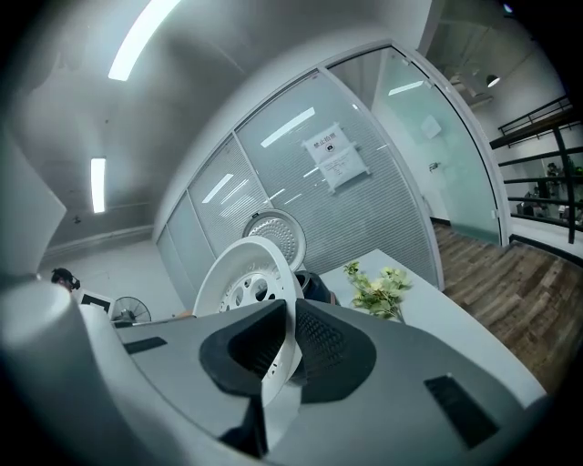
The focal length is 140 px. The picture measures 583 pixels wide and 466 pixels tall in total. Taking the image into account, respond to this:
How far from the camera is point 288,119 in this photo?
1.054 m

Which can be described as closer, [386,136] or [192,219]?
[386,136]

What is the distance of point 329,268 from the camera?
3.854ft

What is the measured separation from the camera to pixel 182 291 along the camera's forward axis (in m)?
2.450

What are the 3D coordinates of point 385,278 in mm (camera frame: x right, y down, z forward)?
(336, 158, 412)

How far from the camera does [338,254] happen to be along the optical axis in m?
1.128

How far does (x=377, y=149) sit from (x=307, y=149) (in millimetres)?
562

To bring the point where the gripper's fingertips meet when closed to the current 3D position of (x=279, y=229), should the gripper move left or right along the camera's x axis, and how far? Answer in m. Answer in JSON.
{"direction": "left", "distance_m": 0.031}

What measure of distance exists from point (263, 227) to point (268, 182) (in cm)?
84.7

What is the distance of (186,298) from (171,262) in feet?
2.823

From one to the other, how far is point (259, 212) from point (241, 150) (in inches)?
45.39

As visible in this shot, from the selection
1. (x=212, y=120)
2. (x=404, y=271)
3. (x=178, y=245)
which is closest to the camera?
(x=404, y=271)

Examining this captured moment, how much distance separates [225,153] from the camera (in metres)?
1.377

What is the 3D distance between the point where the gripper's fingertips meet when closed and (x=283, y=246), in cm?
40.5

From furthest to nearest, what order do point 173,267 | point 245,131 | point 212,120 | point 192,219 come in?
point 173,267 → point 192,219 → point 212,120 → point 245,131

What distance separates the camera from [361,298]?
413 mm

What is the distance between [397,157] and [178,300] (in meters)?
4.447

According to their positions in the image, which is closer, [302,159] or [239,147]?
[302,159]

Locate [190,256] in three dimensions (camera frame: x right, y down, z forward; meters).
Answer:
(-1.632, 0.391, 1.995)

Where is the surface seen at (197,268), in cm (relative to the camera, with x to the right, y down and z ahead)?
(-150.0, 57.7, 197.6)

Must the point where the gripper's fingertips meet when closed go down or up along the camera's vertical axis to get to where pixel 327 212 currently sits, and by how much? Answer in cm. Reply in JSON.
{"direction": "up", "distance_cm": 21.9}

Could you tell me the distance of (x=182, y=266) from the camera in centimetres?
219.1

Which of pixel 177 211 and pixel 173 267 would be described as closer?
pixel 177 211

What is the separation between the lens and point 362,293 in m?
0.437

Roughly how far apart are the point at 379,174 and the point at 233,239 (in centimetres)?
156.2

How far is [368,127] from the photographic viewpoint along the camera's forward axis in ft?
2.766

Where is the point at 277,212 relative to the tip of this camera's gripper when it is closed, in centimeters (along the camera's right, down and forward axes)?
(-3.6, -12.7, 39.1)
